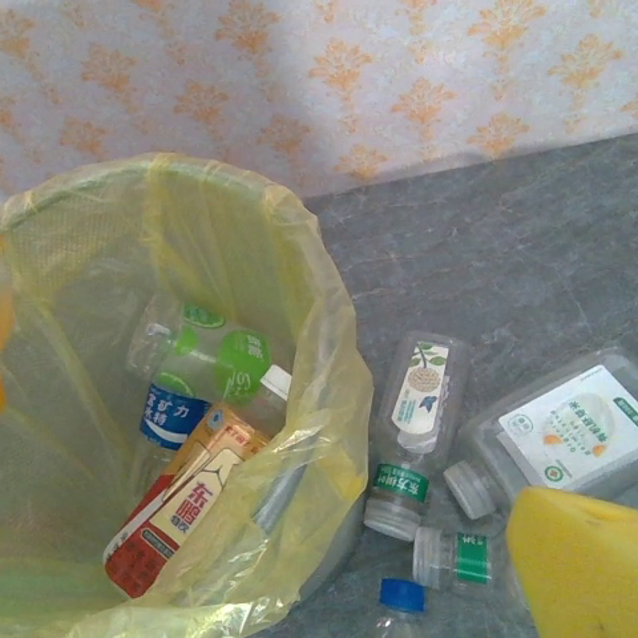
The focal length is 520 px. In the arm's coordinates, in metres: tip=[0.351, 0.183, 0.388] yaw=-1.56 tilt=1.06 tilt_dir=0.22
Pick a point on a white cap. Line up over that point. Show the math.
White cap: at (461, 477)
Spot straight below the gripper: (420, 611)
Error right in the picture: about 0.044 m
Error up in the picture: about 0.086 m
Picture right, in the arm's axes = (cos(yaw), sin(yaw)) = (cos(-1.56), sin(-1.56)) = (0.011, -1.000)
Picture up, in the arm's axes = (-sin(yaw), cos(yaw)) = (1.000, 0.011)
Move = error right * picture right + error up * picture up = 0.044 * (0.011, -1.000) + 0.086 * (1.000, 0.011) = (0.086, -0.043) m
Goal = tip + move = (0.351, 0.183) + (0.086, -0.043) = (0.437, 0.140) m
Distance to move = sqrt(0.086^2 + (-0.043)^2) = 0.096 m
Lined up to begin with (within 0.02 m)? 0.096 >= 0.02, so no
